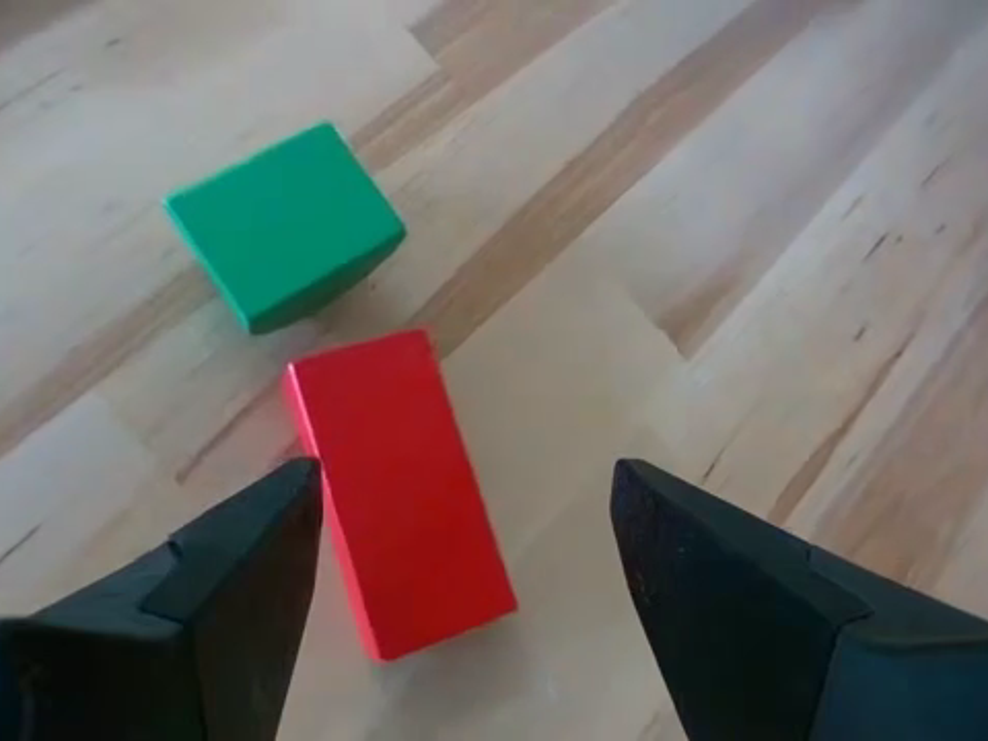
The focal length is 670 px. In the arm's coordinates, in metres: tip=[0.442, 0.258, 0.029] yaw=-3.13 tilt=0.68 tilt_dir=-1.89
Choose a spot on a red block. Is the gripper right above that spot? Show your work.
Red block: pixel (365, 390)
Where the gripper would land: (438, 507)
Gap right in the picture ≈ -0.015 m
Gap up in the picture ≈ 0.023 m
Picture right, in the arm's axes = (cos(yaw), sin(yaw)) = (cos(-3.13), sin(-3.13)) = (-1.000, -0.012)
Picture up, in the arm's axes = (-sin(yaw), cos(yaw)) = (0.012, -1.000)
Move = gap right · picture right + gap up · picture up = -0.015 · (-1.000, -0.012) + 0.023 · (0.012, -1.000) = (0.015, -0.023) m
New position = tip + move = (0.442, 0.258) + (0.015, -0.023) = (0.457, 0.235) m
Distance to move = √(0.015² + (-0.023)²) = 0.027 m
Lined up (within 0.02 m)? 0.027 ≥ 0.02, so no
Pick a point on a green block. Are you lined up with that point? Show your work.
Green block: pixel (287, 223)
Where the gripper would land: (438, 507)
Gap right in the picture ≈ -0.032 m
Gap up in the picture ≈ 0.054 m
Picture right, in the arm's axes = (cos(yaw), sin(yaw)) = (cos(-3.13), sin(-3.13)) = (-1.000, -0.012)
Picture up, in the arm's axes = (-sin(yaw), cos(yaw)) = (0.012, -1.000)
Move = gap right · picture right + gap up · picture up = -0.032 · (-1.000, -0.012) + 0.054 · (0.012, -1.000) = (0.033, -0.054) m
New position = tip + move = (0.442, 0.258) + (0.033, -0.054) = (0.475, 0.204) m
Distance to move = √(0.033² + (-0.054)²) = 0.063 m
Lined up (within 0.02 m)? 0.063 ≥ 0.02, so no
